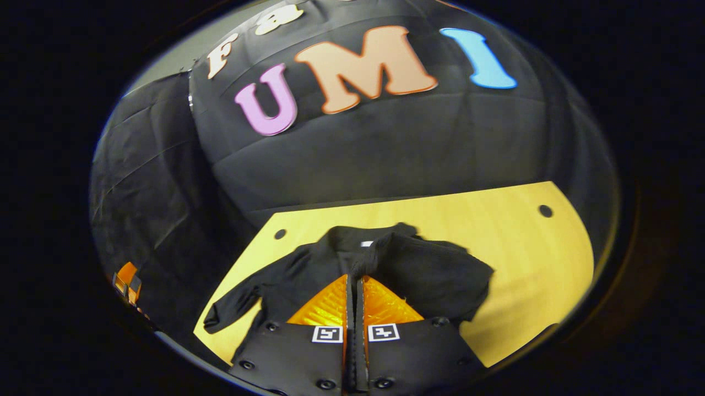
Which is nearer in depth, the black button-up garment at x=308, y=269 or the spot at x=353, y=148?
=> the black button-up garment at x=308, y=269
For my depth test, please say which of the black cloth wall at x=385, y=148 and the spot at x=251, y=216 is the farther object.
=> the spot at x=251, y=216
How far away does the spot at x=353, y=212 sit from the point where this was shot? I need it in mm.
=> around 569 millimeters
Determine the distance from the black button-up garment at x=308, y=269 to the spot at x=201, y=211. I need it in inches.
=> around 29.9 inches
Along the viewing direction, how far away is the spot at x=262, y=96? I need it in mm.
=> around 465 millimeters
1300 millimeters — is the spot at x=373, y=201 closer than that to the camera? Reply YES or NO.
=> YES
